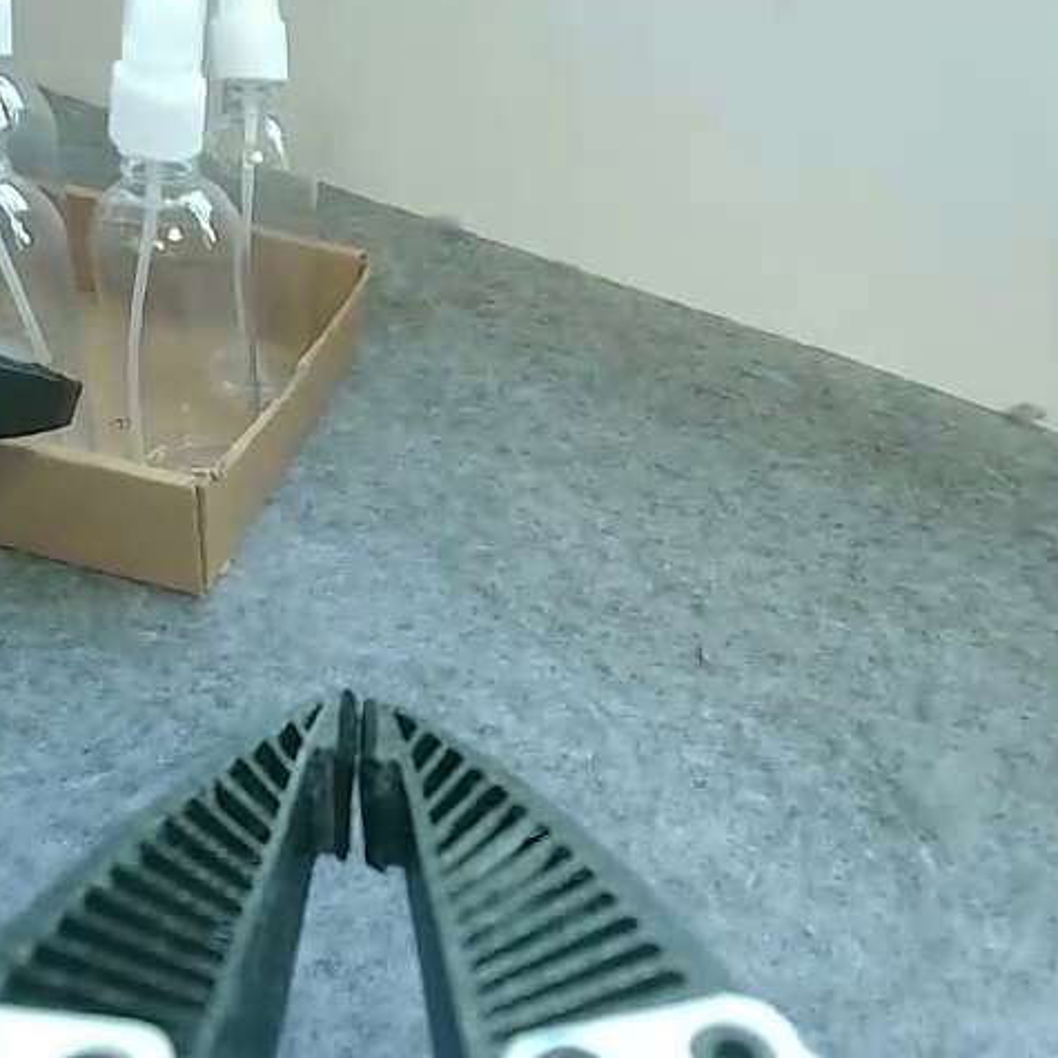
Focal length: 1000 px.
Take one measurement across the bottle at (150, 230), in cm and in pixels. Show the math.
Physical size ≈ 3.9 cm
Opposite edges: (94, 230), (243, 230)
Apparent size = 243 − 94 = 149 px
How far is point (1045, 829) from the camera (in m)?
0.256
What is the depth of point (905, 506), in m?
0.355
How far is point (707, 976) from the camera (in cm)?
8.2
